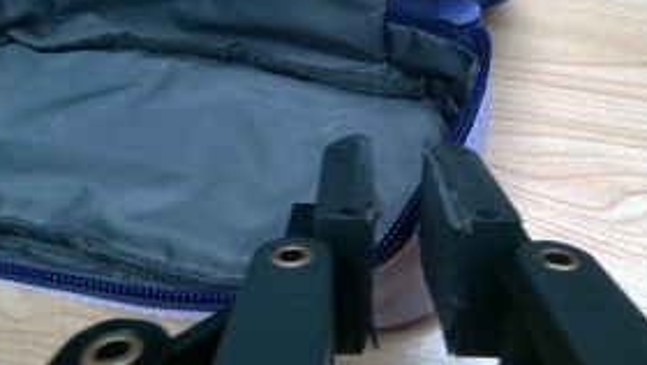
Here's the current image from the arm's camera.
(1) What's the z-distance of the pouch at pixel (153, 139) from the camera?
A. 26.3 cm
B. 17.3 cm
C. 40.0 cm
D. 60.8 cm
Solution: B. 17.3 cm
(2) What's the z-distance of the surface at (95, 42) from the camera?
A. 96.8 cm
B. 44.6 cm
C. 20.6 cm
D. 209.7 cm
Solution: C. 20.6 cm
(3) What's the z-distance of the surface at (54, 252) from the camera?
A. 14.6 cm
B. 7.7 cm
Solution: A. 14.6 cm
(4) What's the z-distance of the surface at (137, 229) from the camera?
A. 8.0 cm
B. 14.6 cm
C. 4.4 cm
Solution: B. 14.6 cm
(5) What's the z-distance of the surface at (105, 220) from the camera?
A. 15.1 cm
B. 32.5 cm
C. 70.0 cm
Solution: A. 15.1 cm
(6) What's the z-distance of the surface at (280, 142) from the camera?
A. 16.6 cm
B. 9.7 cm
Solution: A. 16.6 cm
